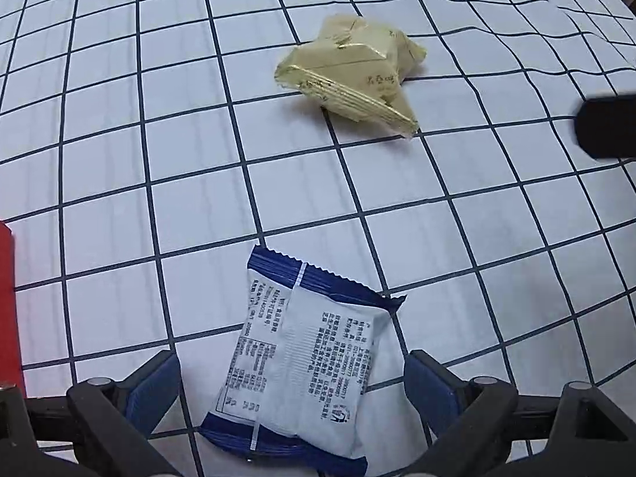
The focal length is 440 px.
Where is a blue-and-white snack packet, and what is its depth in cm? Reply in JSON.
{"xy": [289, 397], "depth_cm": 15.2}
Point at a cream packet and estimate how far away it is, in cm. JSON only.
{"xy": [354, 68], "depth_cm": 18.0}
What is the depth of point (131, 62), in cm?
22.7
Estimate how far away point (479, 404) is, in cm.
8.8
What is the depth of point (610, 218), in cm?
20.6
